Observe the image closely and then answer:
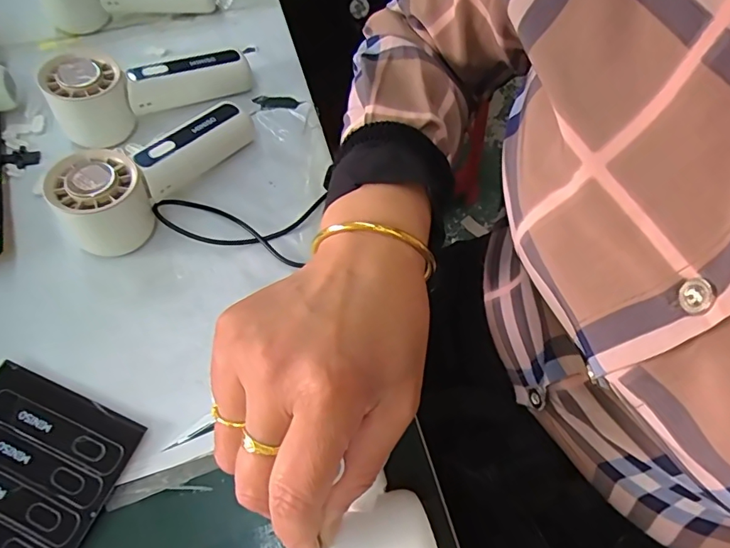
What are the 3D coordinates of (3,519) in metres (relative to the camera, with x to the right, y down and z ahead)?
(-0.200, 0.135, 0.274)

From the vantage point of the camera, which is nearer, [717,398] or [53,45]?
[717,398]

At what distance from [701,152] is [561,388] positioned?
6.35 inches

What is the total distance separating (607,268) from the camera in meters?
0.191

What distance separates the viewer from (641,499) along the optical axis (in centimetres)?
27.7

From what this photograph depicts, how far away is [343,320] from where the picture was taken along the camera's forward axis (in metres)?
0.201

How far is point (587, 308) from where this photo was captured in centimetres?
19.9

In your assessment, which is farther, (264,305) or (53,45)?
(53,45)

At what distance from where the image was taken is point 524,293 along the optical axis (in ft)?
1.038

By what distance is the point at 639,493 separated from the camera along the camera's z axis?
0.274 metres

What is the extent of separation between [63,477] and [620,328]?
0.301 metres

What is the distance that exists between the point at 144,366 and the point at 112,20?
0.373 meters

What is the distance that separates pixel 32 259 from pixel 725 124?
402 millimetres

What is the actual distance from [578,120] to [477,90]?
0.561ft

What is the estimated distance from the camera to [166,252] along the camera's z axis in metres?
0.357

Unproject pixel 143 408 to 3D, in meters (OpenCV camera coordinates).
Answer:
(-0.135, 0.082, 0.303)

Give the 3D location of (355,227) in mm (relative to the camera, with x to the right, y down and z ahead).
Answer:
(-5, -23, 242)

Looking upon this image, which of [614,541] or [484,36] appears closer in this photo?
[484,36]

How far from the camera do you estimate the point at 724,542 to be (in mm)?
267

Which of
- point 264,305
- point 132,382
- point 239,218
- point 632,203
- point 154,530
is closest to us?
point 632,203

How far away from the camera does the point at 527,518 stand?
39.2 cm

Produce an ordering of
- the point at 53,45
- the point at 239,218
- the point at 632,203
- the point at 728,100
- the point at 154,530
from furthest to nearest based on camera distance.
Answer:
the point at 53,45 → the point at 239,218 → the point at 154,530 → the point at 632,203 → the point at 728,100

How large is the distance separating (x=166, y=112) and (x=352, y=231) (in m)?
0.273
